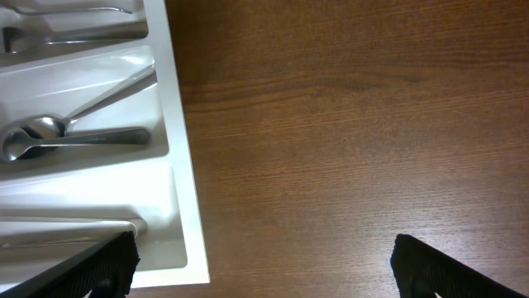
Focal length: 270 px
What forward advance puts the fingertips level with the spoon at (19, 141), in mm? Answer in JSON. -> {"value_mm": 200}
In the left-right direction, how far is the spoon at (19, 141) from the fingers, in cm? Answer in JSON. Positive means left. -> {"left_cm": 27.4}
